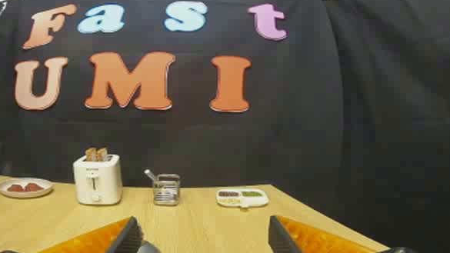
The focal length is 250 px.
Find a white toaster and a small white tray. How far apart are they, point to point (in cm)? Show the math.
White toaster: pixel (98, 179), depth ≈ 72.2 cm
Small white tray: pixel (242, 198), depth ≈ 79.0 cm
Difference across the image ≈ 47.2 cm
Depth difference = 79.0 − 72.2 = 6.8 cm
Distance = √(difference across the image² + depth difference²) = √(47.2² + 6.8²) = 47.7 cm
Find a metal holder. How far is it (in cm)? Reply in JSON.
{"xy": [165, 189], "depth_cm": 79.4}
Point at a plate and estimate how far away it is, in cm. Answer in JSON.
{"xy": [25, 188], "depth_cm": 75.4}
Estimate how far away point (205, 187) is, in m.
1.007
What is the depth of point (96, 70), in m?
0.988
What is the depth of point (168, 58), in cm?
100.1
